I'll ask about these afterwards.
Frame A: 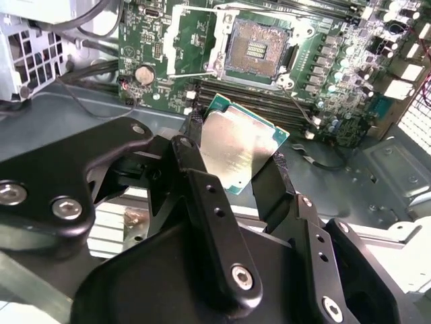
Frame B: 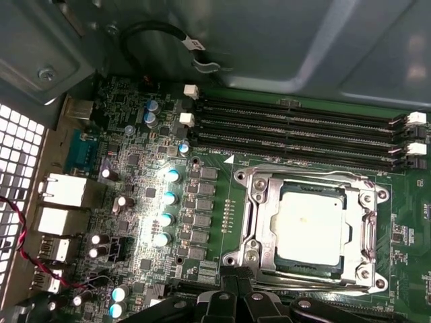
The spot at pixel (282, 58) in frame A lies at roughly 11 inches from the camera.
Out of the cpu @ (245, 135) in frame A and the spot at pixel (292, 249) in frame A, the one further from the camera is the cpu @ (245, 135) in frame A.
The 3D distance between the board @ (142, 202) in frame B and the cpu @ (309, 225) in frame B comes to 4 inches.
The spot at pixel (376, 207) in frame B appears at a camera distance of 7 inches.
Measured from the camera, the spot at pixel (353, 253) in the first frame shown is 4 inches away.
